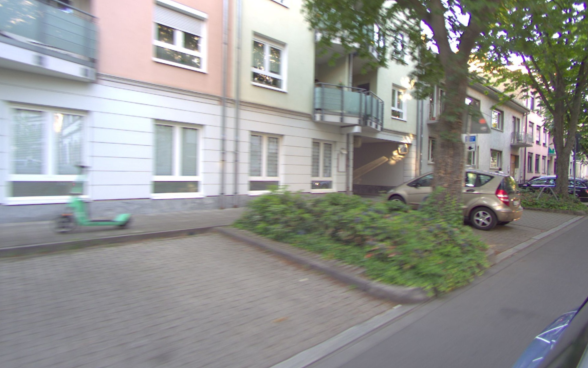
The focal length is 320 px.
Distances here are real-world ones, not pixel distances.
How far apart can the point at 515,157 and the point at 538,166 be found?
5191 mm

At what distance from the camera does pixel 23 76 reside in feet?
21.0

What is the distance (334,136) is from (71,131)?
875 centimetres

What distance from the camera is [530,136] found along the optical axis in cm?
2925

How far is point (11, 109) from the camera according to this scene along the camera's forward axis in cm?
644

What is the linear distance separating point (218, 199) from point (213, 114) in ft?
7.88

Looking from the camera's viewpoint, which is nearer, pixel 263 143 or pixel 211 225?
pixel 211 225

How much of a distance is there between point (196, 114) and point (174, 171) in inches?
63.8

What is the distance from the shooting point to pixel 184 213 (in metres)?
8.16

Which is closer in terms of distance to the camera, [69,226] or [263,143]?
[69,226]

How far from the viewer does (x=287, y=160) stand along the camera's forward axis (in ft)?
37.1

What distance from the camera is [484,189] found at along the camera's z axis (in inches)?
354

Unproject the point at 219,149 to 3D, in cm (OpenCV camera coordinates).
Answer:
(-220, -98, 950)

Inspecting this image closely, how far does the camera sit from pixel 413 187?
1046cm

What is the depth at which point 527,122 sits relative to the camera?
31388 mm

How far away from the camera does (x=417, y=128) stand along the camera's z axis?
1732 cm

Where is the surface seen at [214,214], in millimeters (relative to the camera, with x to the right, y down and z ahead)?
(-1998, 728, 8105)

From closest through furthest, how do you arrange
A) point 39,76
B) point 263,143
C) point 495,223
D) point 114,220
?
point 114,220
point 39,76
point 495,223
point 263,143

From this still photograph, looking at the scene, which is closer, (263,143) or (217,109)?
(217,109)

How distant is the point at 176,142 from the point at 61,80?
2.87 m

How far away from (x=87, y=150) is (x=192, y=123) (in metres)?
2.69

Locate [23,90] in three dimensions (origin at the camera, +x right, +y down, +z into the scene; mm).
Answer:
(-5494, -1833, 6409)

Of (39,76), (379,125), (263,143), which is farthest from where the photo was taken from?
(379,125)
